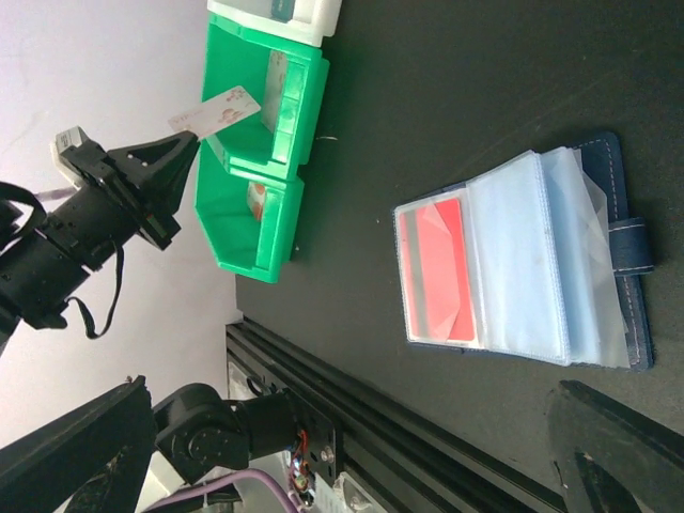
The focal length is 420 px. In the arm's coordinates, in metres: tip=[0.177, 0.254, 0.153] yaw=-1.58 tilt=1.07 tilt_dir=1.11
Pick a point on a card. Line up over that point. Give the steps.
Card: pixel (215, 114)
Where the gripper would land: (640, 330)
Gap right in the image ≈ -0.350 m
Gap up in the image ≈ 0.157 m
Image right, in the arm's axes = (cos(yaw), sin(yaw)) = (cos(-1.58), sin(-1.58)) = (-0.009, -1.000)
Image up, in the arm's axes = (-sin(yaw), cos(yaw)) = (1.000, -0.009)
Move = gap right × image right + gap up × image up = -0.350 × (-0.009, -1.000) + 0.157 × (1.000, -0.009) = (0.160, 0.349) m
Target = tip + move = (0.177, 0.254) + (0.160, 0.349) = (0.337, 0.603) m
Distance to move = √(0.160² + 0.349²) = 0.384 m
Lined up before the move (within 0.02 m)? 0.384 ≥ 0.02, so no
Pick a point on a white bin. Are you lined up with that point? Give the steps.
White bin: pixel (297, 20)
Where the gripper would land: (640, 330)
Gap right in the image ≈ -0.240 m
Gap up in the image ≈ 0.212 m
Image right, in the arm's axes = (cos(yaw), sin(yaw)) = (cos(-1.58), sin(-1.58)) = (-0.009, -1.000)
Image up, in the arm's axes = (-sin(yaw), cos(yaw)) = (1.000, -0.009)
Move = gap right × image right + gap up × image up = -0.240 × (-0.009, -1.000) + 0.212 × (1.000, -0.009) = (0.214, 0.238) m
Target = tip + move = (0.177, 0.254) + (0.214, 0.238) = (0.391, 0.492) m
Distance to move = √(0.214² + 0.238²) = 0.320 m
Lined up (within 0.02 m)? 0.320 ≥ 0.02, so no
